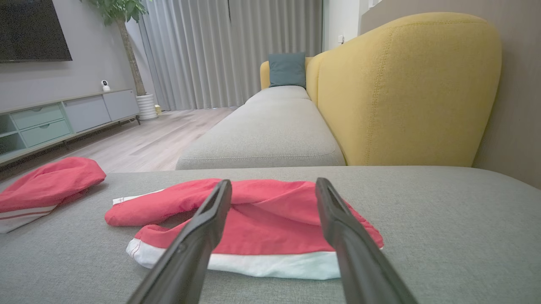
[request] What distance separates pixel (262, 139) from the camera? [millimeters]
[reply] approx. 703 millimeters
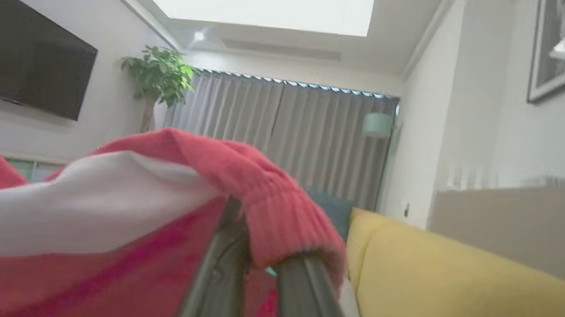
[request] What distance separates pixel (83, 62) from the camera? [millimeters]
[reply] approx. 2704 millimeters
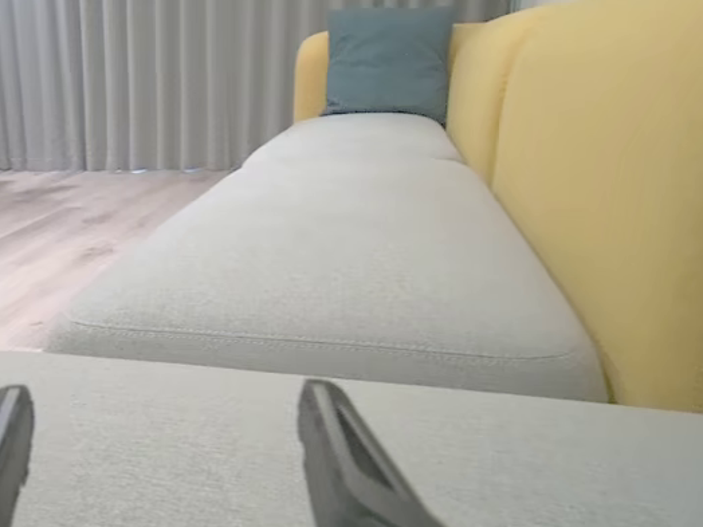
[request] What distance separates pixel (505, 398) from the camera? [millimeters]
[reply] approx. 473 millimeters
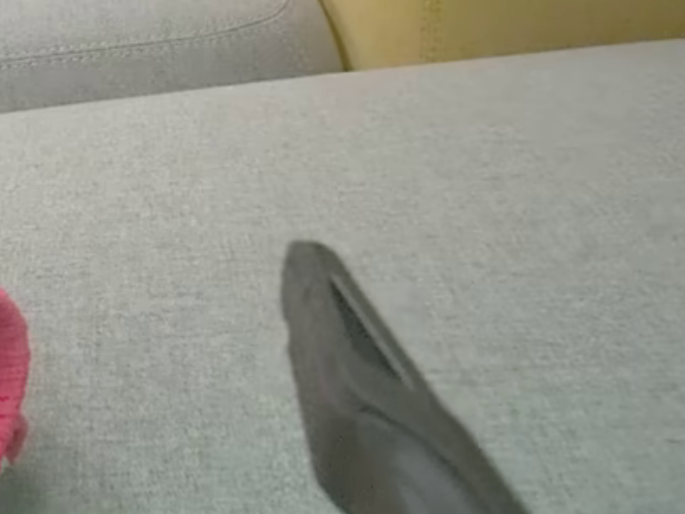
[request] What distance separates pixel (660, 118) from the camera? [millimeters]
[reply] approx. 347 millimeters
